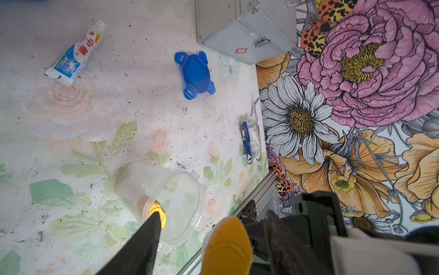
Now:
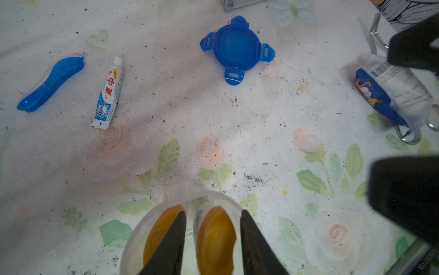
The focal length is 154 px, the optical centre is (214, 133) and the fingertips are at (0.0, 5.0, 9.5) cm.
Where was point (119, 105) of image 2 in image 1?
[87, 67]
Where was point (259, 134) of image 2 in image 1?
[192, 138]
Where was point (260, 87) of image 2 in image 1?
[201, 108]
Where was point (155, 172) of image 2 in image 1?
[110, 144]
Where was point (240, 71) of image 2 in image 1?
[194, 91]
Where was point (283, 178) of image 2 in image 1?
[196, 169]
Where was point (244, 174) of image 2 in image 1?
[176, 161]
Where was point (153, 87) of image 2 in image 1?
[127, 68]
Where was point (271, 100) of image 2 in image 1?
[204, 119]
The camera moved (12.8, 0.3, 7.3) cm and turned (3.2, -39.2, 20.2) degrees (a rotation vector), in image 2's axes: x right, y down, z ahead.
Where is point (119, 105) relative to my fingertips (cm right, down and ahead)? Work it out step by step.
Same point in image 1: (87, 67)
Lens distortion: small
Corrected for the turn = (87, 67) rotated by (-3.2, 39.2, -20.2) degrees = (203, 111)
Shift in x = 203 − 119 = 84 px
Pixels from centre = 203 − 214 = -11 px
Depth = (focal length × move right − pixels from centre × move ahead) / shift = (154 × 12.8 − (-11) × 7.3) / 84 = (1971.2 − (-80.3)) / 84 = 2051.5 / 84 = 24.4 cm
Right of the camera ≈ -15.0 cm
Down from the camera ≈ -4.1 cm
From the fingertips = (right, down, depth) − fingertips = (-15.0, -4.1, 24.4) − (0.0, 5.0, 9.5) = (-15.0, -9.1, 14.9) cm
Would closing now pinch that exact spot? no
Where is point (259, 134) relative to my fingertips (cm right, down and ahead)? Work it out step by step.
Same point in image 1: (192, 138)
Lens distortion: small
Corrected for the turn = (192, 138) rotated by (-3.2, 39.2, -20.2) degrees = (310, 136)
Shift in x = 310 − 259 = 51 px
Pixels from centre = 310 − 214 = 96 px
Depth = (focal length × move right − pixels from centre × move ahead) / shift = (154 × 12.8 − 96 × 7.3) / 51 = (1971.2 − 700.8) / 51 = 1270.4 / 51 = 24.9 cm
Right of the camera = (x − centre x) × depth / focal length = (259 − 214) × 24.9 / 154 = 7.3 cm
Down from the camera = (y − centre y) × depth / focal length = (134 − 133) × 24.9 / 154 = 0.2 cm
From the fingertips = (right, down, depth) − fingertips = (7.3, 0.2, 24.9) − (0.0, 5.0, 9.5) = (7.3, -4.8, 15.4) cm
Would closing now pinch that exact spot? no
